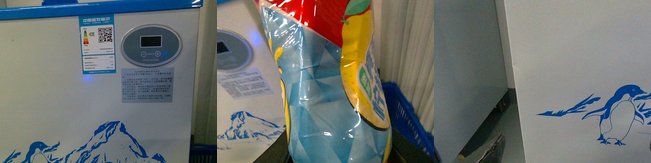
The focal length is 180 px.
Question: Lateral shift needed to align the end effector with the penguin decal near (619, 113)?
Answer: 3.7 inches to the right

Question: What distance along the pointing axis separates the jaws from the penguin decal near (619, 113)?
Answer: About 7.6 inches

